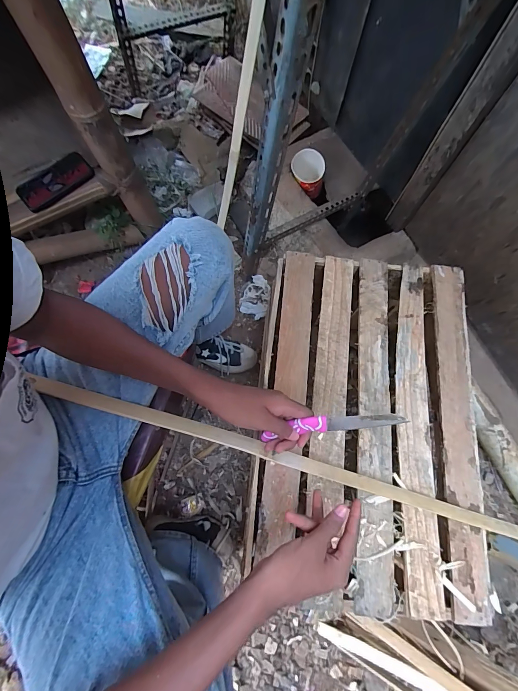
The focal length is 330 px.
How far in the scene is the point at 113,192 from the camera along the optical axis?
77.6 centimetres

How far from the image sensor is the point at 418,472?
54.5 cm

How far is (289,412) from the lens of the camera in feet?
1.293

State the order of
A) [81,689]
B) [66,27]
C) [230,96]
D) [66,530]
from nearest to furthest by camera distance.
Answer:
[81,689] < [66,530] < [66,27] < [230,96]

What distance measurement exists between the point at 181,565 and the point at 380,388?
491 millimetres

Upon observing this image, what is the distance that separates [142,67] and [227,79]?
0.324 meters

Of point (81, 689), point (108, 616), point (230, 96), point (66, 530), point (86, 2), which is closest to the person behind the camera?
point (81, 689)

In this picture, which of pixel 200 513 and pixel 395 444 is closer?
pixel 395 444

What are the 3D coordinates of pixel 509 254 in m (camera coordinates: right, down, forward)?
(0.535, -0.194, 0.695)

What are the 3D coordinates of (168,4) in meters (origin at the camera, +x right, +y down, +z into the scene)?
(-0.324, -1.218, 1.161)

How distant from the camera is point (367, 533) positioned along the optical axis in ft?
1.684

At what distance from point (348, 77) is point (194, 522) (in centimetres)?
119.0

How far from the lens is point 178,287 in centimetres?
43.0

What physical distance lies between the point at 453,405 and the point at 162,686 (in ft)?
1.839

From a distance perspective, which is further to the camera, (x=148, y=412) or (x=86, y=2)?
(x=86, y=2)

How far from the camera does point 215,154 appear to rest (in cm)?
105.9

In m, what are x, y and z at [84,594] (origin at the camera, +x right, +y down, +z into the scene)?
(-0.212, 0.302, 0.396)

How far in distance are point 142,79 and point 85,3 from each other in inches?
13.75

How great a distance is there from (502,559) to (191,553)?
0.713 metres

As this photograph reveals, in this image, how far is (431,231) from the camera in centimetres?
84.4

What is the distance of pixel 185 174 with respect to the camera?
1026 mm

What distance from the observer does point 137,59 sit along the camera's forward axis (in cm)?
114.8

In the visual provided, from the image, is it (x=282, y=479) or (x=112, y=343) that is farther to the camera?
(x=282, y=479)
